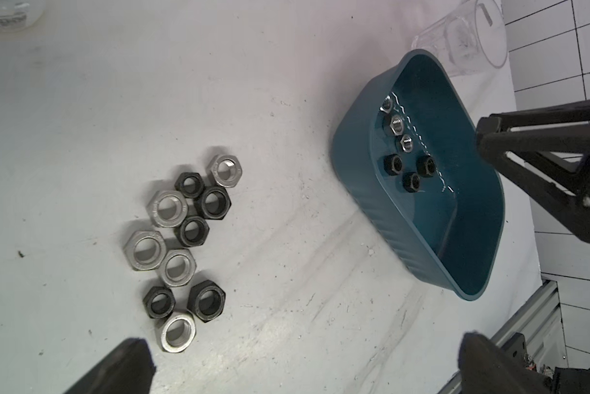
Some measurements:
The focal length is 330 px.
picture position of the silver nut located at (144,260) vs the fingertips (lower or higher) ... higher
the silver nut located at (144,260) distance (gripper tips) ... 16.1 cm
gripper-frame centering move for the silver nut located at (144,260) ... left: 10.1 cm; down: 6.6 cm
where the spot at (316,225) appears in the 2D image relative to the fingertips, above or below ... above
